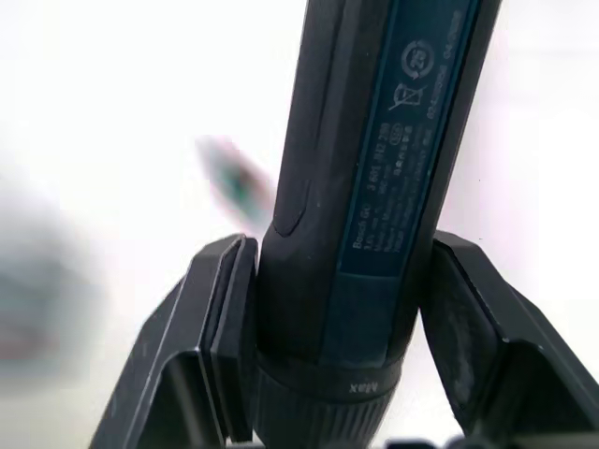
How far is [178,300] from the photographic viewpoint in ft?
0.21

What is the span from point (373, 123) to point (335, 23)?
0.060 feet

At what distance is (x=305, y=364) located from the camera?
0.08m

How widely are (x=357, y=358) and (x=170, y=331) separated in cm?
3.9

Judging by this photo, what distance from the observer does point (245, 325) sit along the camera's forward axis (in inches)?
2.60

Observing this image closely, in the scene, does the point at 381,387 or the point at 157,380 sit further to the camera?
the point at 381,387

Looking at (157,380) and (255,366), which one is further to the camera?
(255,366)

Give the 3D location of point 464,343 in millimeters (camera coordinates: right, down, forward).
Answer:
(31, 23, 68)

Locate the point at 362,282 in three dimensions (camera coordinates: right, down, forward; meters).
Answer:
(0.012, 0.012, 0.070)

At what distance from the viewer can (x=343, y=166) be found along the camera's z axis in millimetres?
63

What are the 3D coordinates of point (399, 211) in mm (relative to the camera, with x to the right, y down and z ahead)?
(18, -2, 66)

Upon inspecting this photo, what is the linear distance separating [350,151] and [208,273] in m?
0.04

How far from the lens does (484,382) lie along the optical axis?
0.06 m

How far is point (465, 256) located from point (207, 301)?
0.05 m

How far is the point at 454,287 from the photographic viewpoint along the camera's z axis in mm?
72

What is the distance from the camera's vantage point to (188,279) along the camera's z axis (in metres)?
0.07

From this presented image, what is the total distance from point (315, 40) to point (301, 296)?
1.91 inches

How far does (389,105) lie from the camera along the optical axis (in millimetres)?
61

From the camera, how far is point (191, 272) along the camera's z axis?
0.07 m
